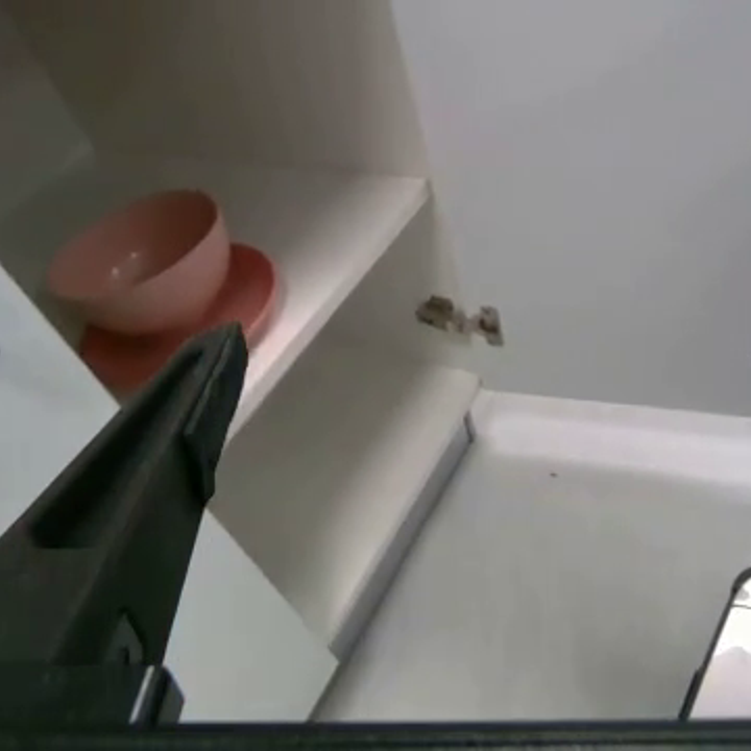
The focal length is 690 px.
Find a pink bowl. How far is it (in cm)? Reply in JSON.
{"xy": [132, 247], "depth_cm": 60.5}
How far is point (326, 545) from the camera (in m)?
0.741
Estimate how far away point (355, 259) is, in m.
0.609
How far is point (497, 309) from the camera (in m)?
0.777
